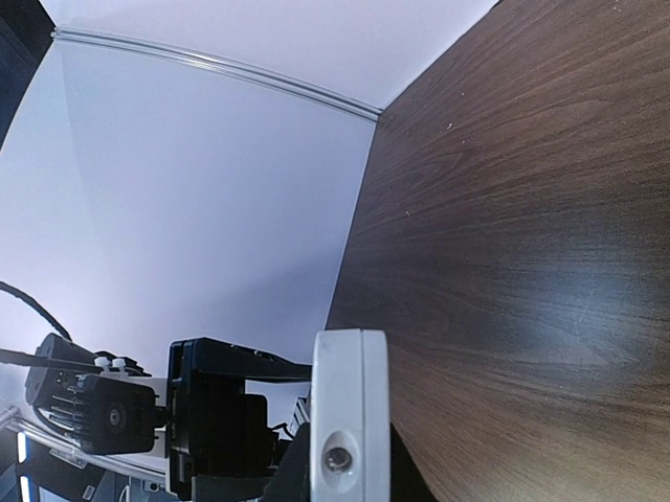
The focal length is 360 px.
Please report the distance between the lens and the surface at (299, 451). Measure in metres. about 0.074 m
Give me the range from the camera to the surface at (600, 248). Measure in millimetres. about 191 mm
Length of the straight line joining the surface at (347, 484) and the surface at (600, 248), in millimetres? about 221 mm
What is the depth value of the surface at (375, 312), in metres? about 0.523 m
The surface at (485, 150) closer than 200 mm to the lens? nope
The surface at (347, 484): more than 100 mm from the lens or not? nope
